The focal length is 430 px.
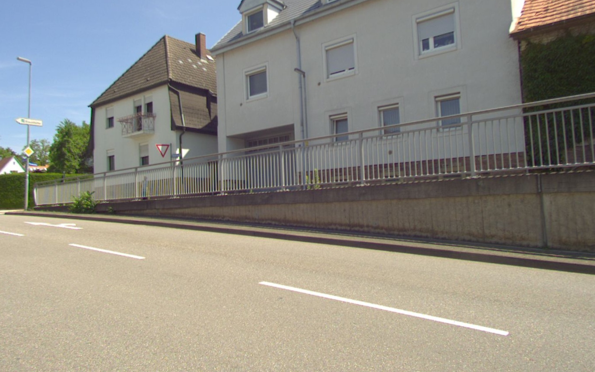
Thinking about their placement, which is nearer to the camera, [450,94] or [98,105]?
[450,94]

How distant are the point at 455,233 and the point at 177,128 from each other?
709 inches

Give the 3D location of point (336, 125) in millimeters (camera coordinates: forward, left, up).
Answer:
(18461, -1601, 2478)

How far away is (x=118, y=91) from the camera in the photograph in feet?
90.4

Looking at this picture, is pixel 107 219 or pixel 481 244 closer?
pixel 481 244

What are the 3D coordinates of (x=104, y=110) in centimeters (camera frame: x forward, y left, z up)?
(2826, 1304, 495)

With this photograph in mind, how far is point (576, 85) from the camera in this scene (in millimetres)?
13153

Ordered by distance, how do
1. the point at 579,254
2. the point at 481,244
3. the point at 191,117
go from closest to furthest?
the point at 579,254 → the point at 481,244 → the point at 191,117

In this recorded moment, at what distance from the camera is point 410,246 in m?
8.49

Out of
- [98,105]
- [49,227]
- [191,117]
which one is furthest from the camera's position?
[98,105]

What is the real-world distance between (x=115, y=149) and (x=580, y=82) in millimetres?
24568

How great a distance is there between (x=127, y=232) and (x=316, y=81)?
10.2m

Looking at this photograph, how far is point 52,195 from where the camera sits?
69.9 feet

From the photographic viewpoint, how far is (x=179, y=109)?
79.7ft

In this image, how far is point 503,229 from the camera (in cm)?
851

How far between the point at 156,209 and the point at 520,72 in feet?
42.4

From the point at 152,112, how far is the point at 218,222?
680 inches

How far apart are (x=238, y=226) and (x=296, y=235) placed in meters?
2.61

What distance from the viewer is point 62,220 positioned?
56.5 ft

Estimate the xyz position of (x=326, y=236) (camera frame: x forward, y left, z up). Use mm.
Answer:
(9698, -617, -1093)

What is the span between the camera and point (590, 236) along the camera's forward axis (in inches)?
304

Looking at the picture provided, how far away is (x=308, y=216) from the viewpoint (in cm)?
1129

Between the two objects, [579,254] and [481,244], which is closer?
[579,254]
